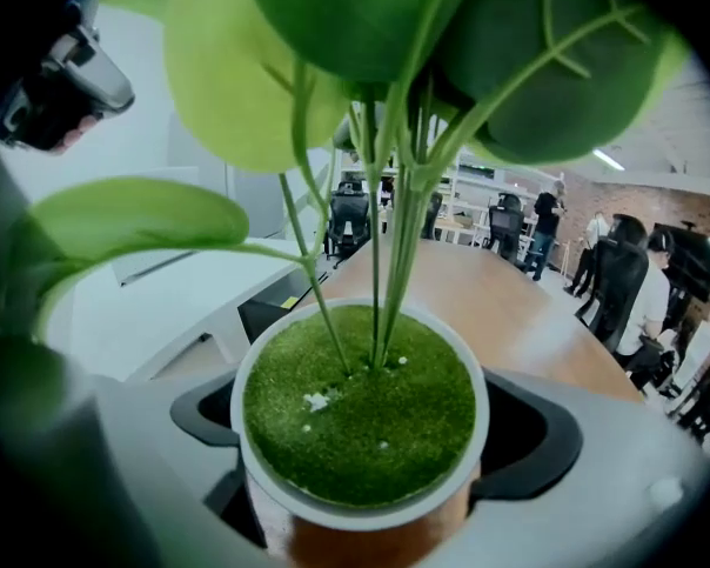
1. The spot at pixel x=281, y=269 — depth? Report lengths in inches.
14.1
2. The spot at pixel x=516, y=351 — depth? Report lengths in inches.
7.8
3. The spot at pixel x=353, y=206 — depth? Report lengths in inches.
79.6
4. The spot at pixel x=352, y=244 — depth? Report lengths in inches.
91.2
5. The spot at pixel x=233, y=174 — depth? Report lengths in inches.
25.6
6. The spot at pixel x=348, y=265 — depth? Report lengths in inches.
18.3
